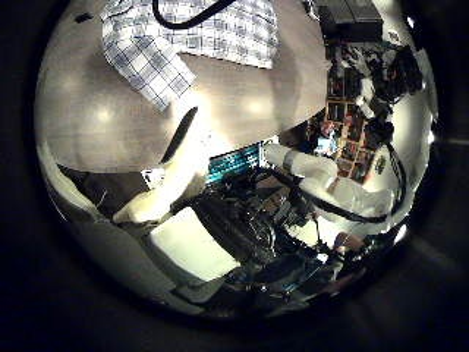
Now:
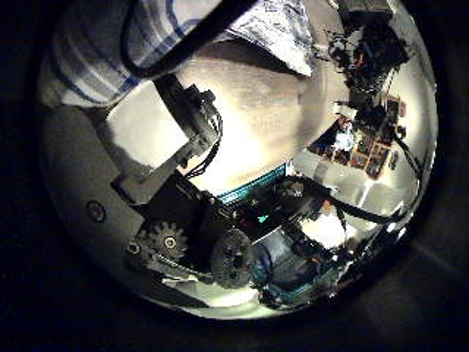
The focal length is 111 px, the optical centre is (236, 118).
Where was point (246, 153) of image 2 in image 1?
[214, 127]
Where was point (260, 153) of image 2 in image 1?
[225, 129]
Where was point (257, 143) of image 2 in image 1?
[222, 120]
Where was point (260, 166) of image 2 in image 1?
[226, 141]
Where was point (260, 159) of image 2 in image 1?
[225, 134]
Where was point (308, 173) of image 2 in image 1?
[279, 162]
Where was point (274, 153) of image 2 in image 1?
[239, 132]
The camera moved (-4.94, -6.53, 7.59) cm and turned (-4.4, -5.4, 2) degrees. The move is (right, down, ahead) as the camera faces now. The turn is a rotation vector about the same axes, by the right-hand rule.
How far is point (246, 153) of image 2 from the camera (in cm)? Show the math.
Match in image 1: (214, 127)
Lens distortion: small
Without the rotation = (214, 127) rotated by (4.4, 5.4, -2) degrees = (225, 119)
Parallax in y = 119 - 153 = -34 px
Pixels from centre = 119 - 118 = 1 px
Depth = (focal length · move down - pixels from centre · move ahead) / parallax = (111 · (-6.53) - 1 · 7.59) / (-34) = (-724.83 - 7.59) / (-34) = -732.42 / (-34) = 21.5 cm
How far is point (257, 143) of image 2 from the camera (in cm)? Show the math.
Match in image 1: (222, 120)
Lens distortion: small
Without the rotation = (222, 120) rotated by (4.4, 5.4, -2) degrees = (232, 112)
Parallax in y = 112 - 143 = -31 px
Pixels from centre = 112 - 118 = -6 px
Depth = (focal length · move down - pixels from centre · move ahead) / parallax = (111 · (-6.53) - (-6) · 7.59) / (-31) = (-724.83 - (-45.54)) / (-31) = -679.29 / (-31) = 21.9 cm
